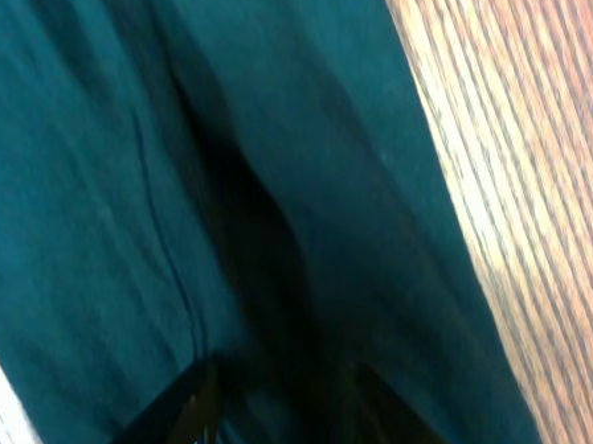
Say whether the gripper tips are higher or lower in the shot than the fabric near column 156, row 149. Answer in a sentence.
The gripper tips are lower in the shot.
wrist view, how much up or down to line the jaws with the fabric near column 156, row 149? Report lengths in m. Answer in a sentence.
The end-effector-frame vertical offset from the gripper line to the fabric near column 156, row 149 comes out to 0.043 meters up.
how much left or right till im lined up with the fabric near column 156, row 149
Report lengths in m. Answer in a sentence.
Lining my fingers up with the fabric near column 156, row 149 takes a sideways move of 0.031 meters to the left.
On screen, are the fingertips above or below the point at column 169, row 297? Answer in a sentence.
The fingertips appear below the point at column 169, row 297 in the frame.
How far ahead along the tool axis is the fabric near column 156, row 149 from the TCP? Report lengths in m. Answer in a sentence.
Along the tool axis, the fabric near column 156, row 149 sits beyond the tool tip by 0.037 meters.
